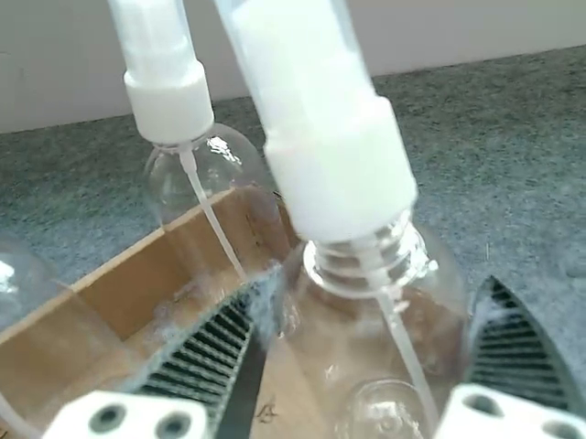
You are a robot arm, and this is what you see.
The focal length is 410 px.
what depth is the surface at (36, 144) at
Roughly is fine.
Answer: About 16 inches
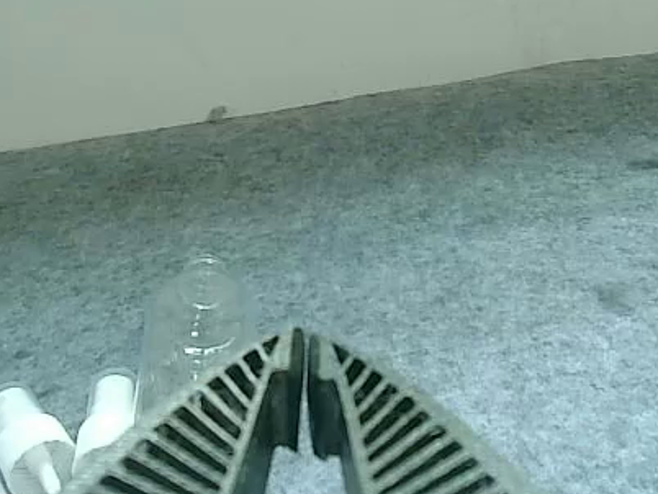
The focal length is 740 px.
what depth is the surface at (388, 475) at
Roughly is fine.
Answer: About 4 inches
